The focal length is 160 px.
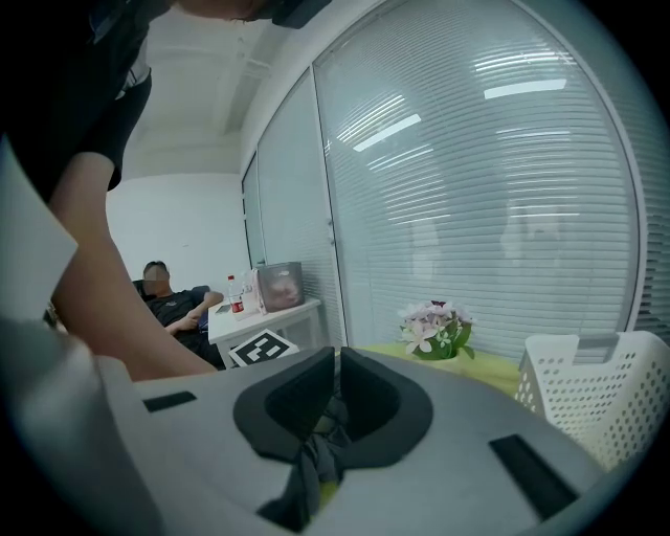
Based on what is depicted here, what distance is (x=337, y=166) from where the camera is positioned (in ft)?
2.179

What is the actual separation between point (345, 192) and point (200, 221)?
2306 mm

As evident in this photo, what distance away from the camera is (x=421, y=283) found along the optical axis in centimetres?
49.5

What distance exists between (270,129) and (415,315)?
1754mm

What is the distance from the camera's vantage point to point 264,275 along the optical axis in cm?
75.9

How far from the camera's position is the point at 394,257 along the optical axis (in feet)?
1.824

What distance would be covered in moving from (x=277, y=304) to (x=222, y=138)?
2.986 meters

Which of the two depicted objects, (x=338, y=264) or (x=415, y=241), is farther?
(x=338, y=264)

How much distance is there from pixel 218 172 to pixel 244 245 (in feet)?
4.087

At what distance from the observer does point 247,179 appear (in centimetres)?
184.6

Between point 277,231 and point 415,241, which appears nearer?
point 415,241

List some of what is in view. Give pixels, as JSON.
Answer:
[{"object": "person", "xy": [173, 303]}]

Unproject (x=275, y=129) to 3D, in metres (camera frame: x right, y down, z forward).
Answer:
(-0.511, -1.164, 1.037)

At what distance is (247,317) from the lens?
2.412ft

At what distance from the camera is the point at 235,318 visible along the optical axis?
0.710 m

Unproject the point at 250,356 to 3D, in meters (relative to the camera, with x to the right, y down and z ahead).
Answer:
(-0.104, 0.108, 0.163)

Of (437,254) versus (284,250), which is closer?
(437,254)

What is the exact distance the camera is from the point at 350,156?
60.1 cm
